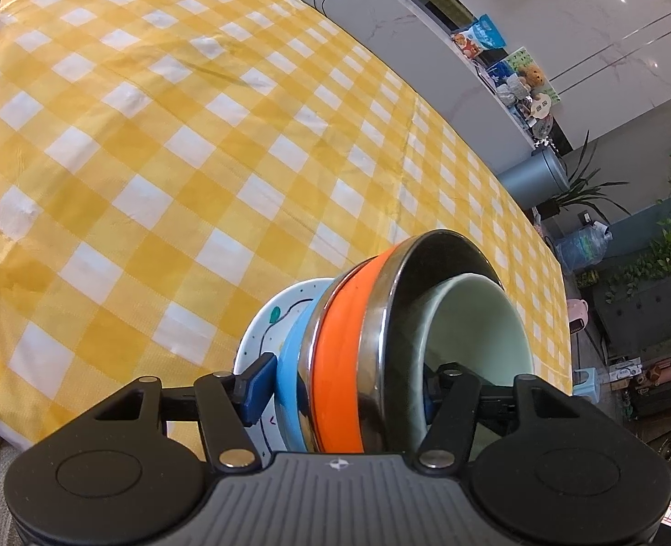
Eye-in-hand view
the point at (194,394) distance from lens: 8.9 cm
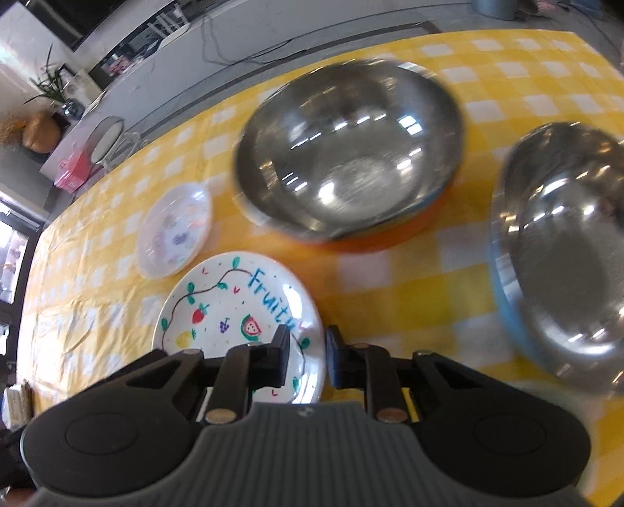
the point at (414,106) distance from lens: 13.4 cm
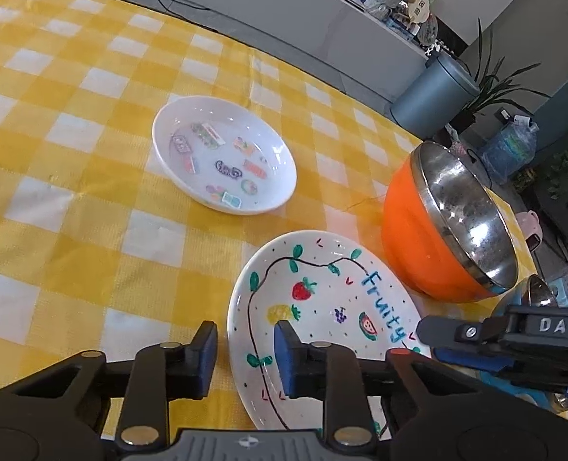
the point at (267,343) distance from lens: 16.6 cm
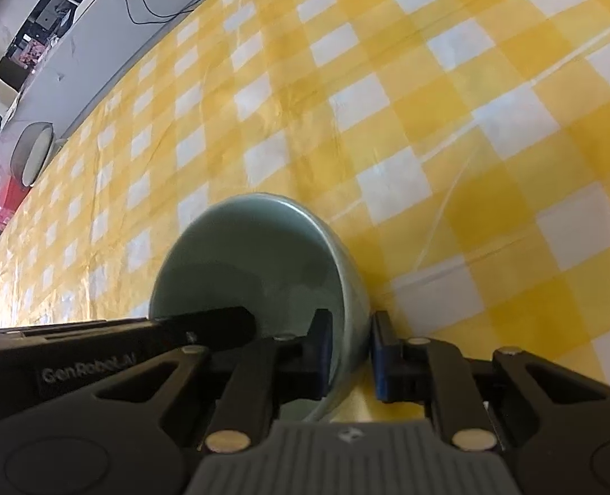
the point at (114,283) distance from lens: 29.7 cm
